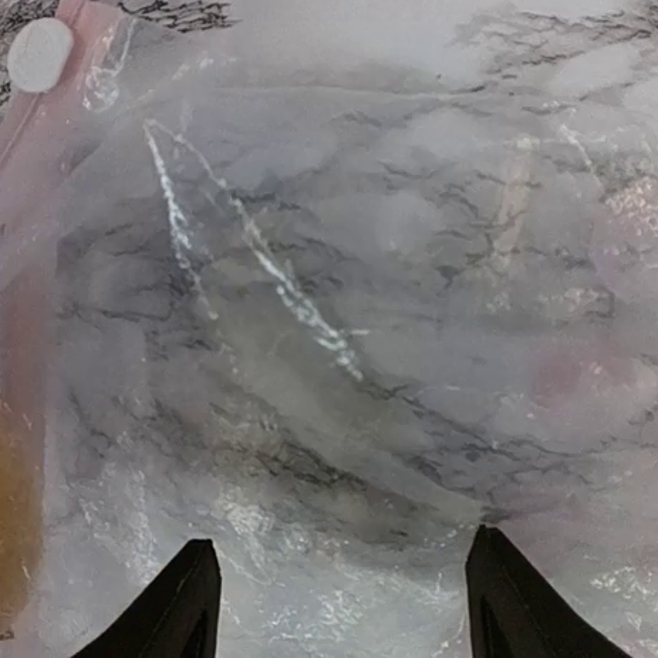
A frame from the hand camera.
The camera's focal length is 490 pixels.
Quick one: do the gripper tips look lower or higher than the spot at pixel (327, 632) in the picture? Higher.
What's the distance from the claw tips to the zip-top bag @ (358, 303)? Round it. Approximately 0.06 m.
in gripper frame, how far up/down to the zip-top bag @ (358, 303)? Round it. Up by 0.04 m.
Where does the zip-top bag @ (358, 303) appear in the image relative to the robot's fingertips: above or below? Above.
